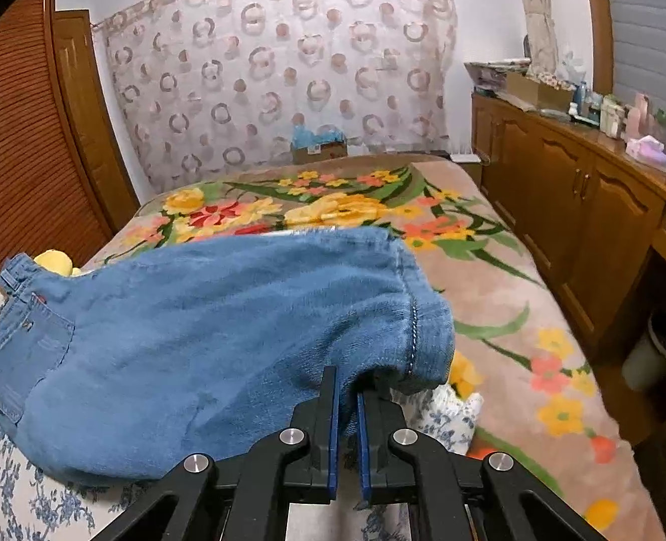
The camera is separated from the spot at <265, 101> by 171.0 centimetres.
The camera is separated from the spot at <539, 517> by 4.2 centimetres.
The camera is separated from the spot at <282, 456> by 6.7 centimetres.
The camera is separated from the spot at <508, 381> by 42.0 centimetres.
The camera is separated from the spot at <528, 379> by 41.7 centimetres.
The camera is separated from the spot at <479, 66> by 143.8 centimetres.
